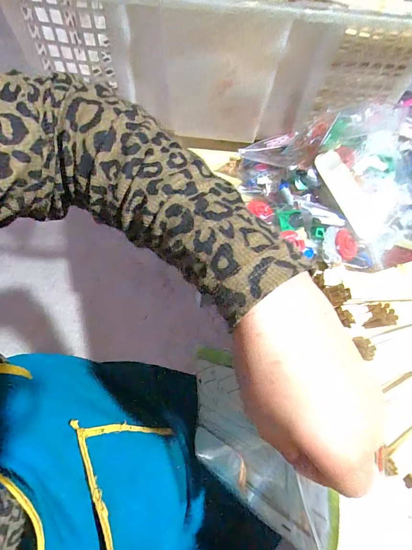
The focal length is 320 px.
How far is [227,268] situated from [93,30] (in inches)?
12.47

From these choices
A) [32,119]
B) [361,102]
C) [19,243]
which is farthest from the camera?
[19,243]

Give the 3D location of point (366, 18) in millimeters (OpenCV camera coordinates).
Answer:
(157, -250, 315)

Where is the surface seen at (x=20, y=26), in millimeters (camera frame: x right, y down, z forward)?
(-190, -254, 330)

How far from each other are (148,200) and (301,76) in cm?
29.6

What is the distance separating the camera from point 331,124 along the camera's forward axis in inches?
13.21

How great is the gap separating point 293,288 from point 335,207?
230 mm

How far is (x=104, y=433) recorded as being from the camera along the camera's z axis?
34.9 cm

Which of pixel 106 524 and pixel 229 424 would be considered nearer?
pixel 106 524

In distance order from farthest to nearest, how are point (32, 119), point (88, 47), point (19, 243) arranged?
point (19, 243) → point (88, 47) → point (32, 119)

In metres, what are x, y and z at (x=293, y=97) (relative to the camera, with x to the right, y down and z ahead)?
(0.108, -0.218, 0.398)

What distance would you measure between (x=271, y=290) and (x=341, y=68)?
33.6 centimetres

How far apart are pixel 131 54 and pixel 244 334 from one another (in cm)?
35.1

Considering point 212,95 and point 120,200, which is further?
point 212,95

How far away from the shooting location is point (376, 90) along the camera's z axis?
38.0cm

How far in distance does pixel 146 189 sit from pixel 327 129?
239 mm

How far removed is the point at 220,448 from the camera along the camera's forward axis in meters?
0.357

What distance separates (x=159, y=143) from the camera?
0.205 m

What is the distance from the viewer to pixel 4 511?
20.7cm

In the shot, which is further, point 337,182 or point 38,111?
point 337,182

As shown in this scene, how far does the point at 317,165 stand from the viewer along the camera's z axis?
0.356 meters

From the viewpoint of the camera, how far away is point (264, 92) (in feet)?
1.292

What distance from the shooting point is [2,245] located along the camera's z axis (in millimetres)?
1217
